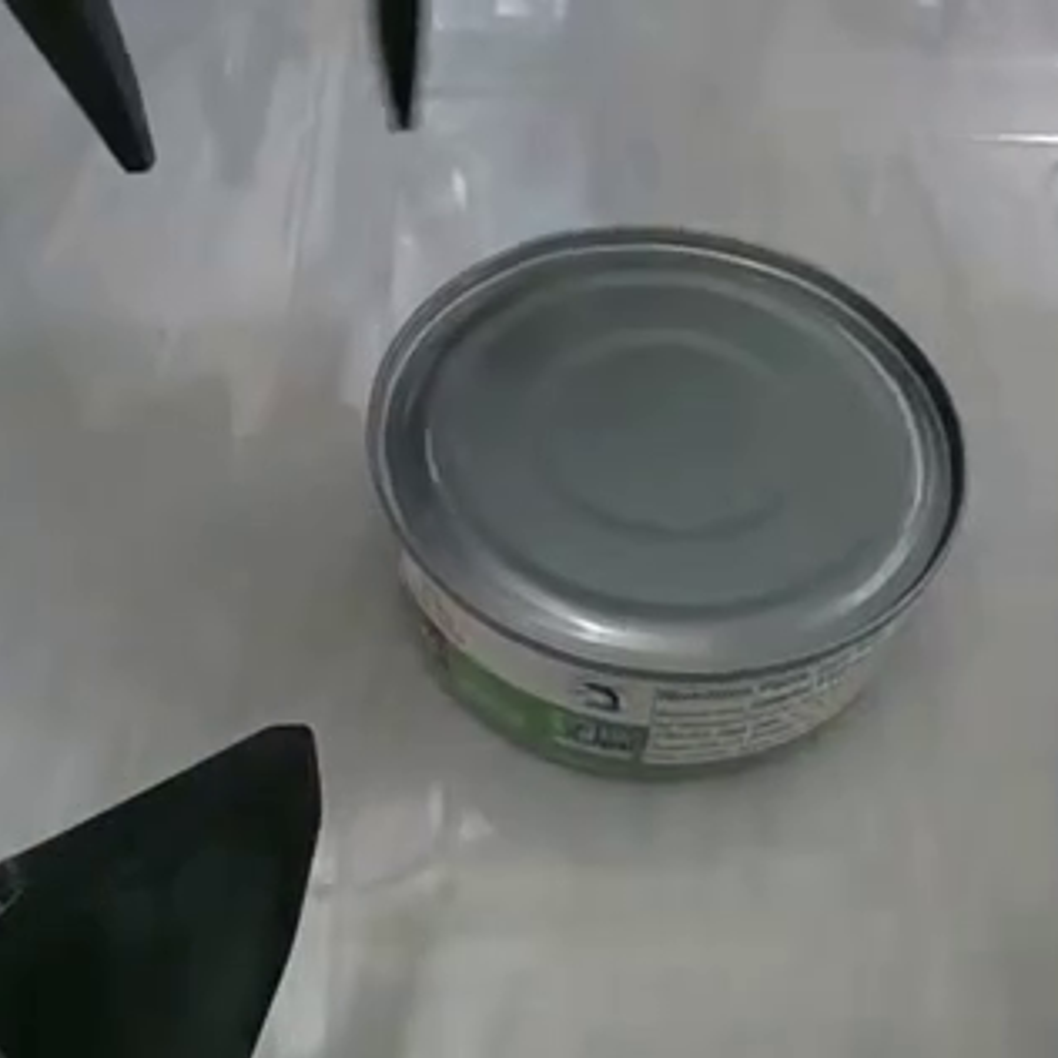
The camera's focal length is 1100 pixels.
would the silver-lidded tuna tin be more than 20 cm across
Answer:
no
